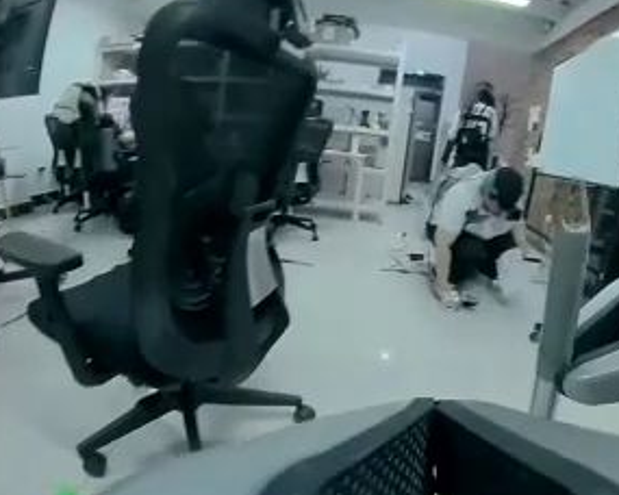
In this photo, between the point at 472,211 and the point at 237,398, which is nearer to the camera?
the point at 237,398

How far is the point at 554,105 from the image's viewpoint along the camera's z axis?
1.810 metres

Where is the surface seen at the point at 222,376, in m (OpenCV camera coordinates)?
(-0.183, 0.256, 0.671)

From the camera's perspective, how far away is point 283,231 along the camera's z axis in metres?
3.124

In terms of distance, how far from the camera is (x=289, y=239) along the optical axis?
9.367ft

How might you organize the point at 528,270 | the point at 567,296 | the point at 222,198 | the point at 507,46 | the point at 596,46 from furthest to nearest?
the point at 507,46, the point at 528,270, the point at 596,46, the point at 222,198, the point at 567,296

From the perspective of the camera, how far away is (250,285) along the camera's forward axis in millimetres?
692

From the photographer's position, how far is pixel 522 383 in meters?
1.055

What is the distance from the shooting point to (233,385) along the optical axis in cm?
71.2

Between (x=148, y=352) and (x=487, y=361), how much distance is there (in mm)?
1246

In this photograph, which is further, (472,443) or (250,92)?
(250,92)

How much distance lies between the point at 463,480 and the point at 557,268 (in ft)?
0.362

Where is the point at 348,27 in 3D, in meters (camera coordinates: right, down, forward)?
(0.289, -2.439, 3.282)

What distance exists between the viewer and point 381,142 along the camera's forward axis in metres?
3.487

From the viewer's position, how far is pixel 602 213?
136.3 centimetres

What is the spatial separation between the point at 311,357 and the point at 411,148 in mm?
3674

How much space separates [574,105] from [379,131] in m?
2.099

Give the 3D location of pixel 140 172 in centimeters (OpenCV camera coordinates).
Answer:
(-25.1, -10.6, 49.0)

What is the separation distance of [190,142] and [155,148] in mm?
58

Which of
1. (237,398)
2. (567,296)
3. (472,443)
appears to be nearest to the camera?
(472,443)

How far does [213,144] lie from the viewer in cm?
55.5

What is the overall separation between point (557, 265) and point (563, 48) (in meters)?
4.157

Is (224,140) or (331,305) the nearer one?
(224,140)
